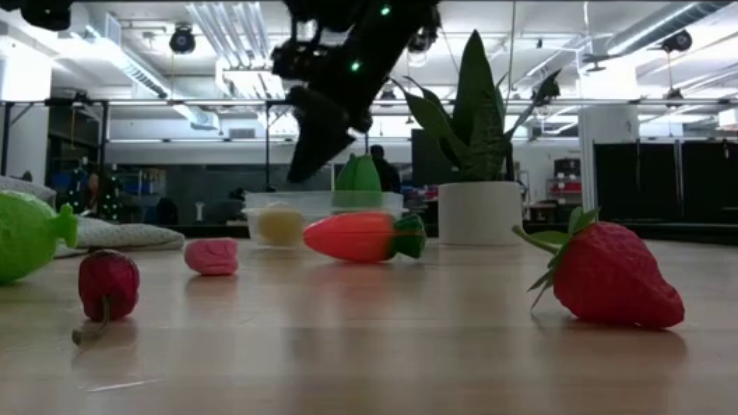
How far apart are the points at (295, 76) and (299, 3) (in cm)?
7.6
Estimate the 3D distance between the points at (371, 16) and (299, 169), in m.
0.168
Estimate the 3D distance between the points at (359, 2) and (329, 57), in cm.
7.0
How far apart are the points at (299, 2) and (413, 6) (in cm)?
11.5
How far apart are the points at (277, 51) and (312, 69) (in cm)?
3.9
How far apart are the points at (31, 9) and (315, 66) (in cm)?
26.8
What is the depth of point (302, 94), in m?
0.391
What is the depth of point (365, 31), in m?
0.439
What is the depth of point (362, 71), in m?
0.443
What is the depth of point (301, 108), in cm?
39.2
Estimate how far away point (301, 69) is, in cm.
44.9
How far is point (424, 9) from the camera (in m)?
0.434
